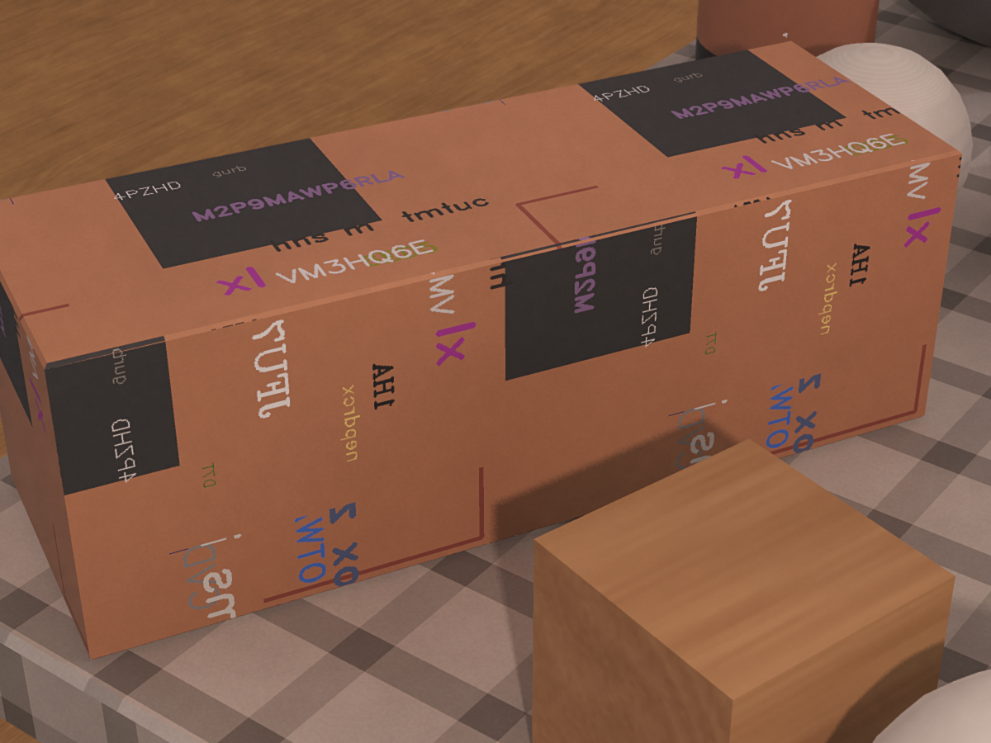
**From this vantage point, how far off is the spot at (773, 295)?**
41.8 cm

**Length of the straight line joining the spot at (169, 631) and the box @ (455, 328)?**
8.7 cm

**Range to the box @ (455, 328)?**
38.4 cm

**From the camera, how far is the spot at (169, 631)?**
39.1 cm

